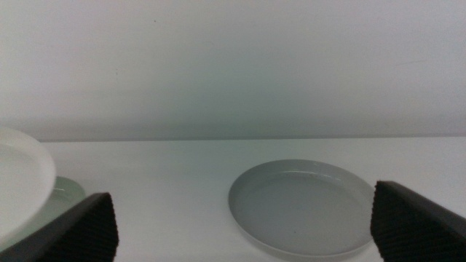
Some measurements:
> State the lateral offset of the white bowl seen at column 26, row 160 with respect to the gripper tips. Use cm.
That's 25.7cm left.
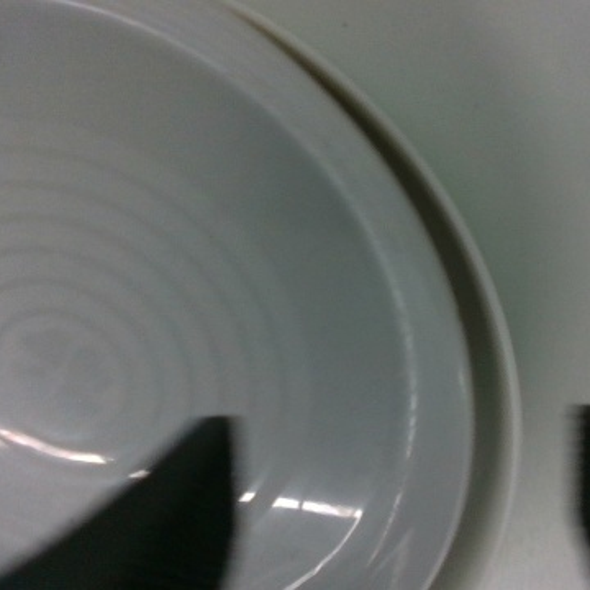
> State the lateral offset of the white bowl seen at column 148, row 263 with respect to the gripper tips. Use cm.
That's 6.0cm left.
